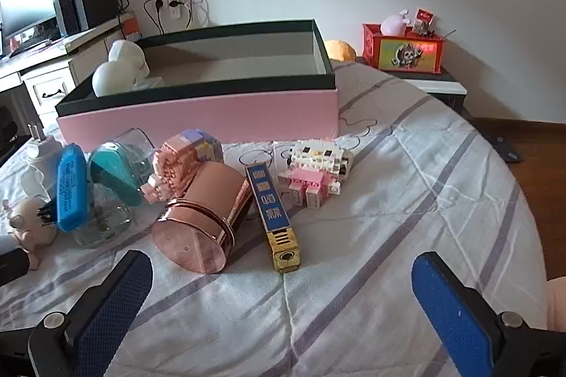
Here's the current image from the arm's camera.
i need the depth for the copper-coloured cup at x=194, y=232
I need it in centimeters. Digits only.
14.8

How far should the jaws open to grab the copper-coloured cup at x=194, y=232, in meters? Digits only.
0.036

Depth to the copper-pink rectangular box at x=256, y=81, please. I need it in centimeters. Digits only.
23.6

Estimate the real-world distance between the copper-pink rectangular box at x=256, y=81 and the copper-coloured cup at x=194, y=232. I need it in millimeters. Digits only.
134

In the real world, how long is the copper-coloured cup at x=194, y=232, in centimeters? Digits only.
6.4

